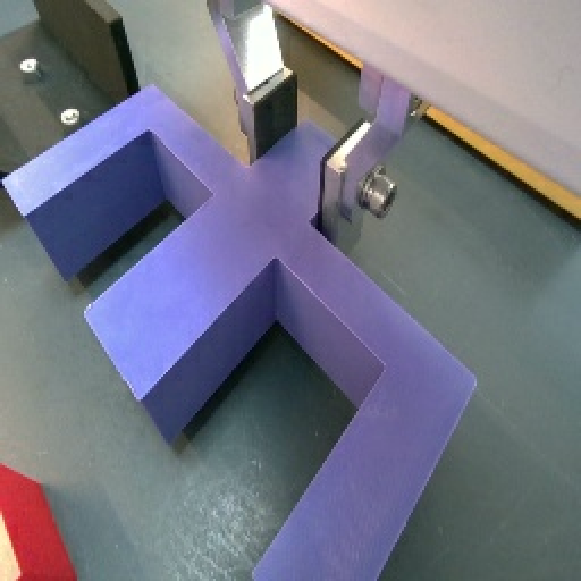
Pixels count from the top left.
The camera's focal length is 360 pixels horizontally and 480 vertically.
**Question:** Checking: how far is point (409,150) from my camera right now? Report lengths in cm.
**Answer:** 19.9 cm

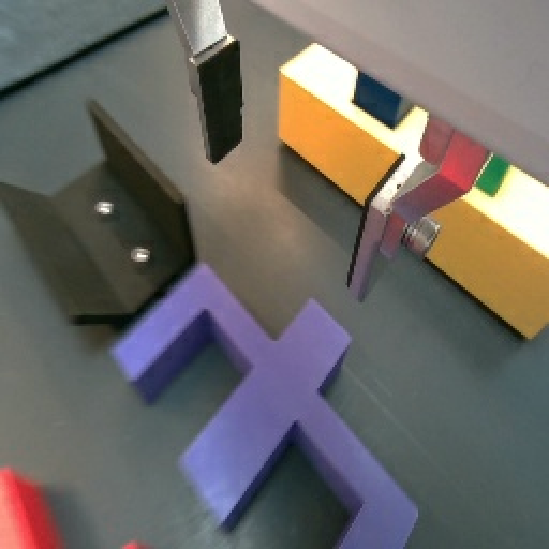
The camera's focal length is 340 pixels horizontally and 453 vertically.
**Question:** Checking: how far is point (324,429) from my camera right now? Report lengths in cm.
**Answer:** 16.9 cm

